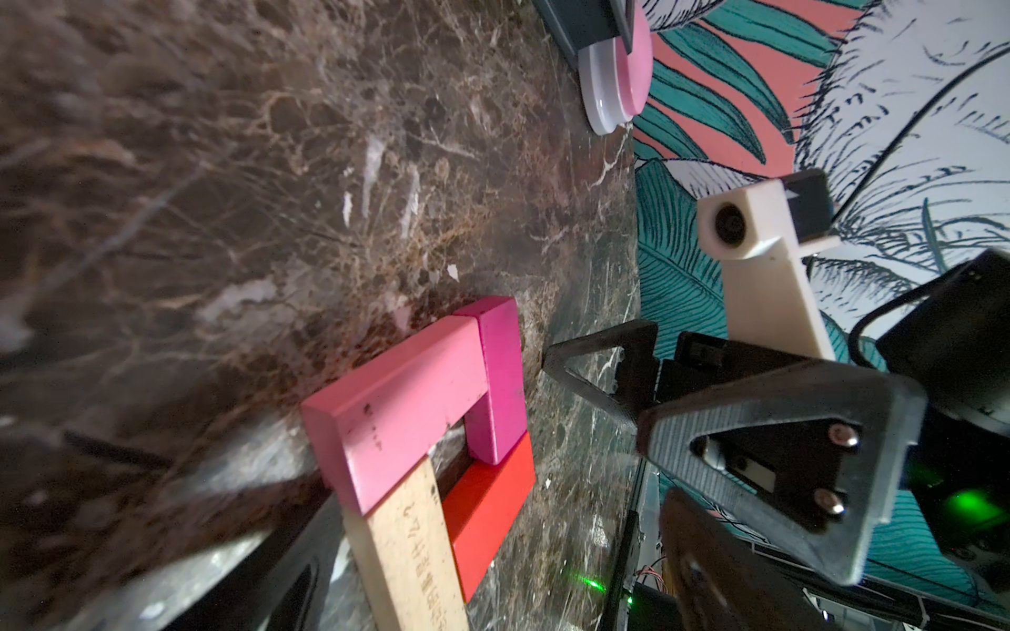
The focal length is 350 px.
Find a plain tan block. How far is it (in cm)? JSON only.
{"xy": [401, 548], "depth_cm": 10.2}
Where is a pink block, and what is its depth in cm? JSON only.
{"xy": [384, 413], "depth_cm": 9.4}
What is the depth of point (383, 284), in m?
0.111
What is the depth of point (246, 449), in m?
0.080
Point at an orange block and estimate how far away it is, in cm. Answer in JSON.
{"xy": [482, 505], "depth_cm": 13.5}
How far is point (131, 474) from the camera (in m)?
0.064
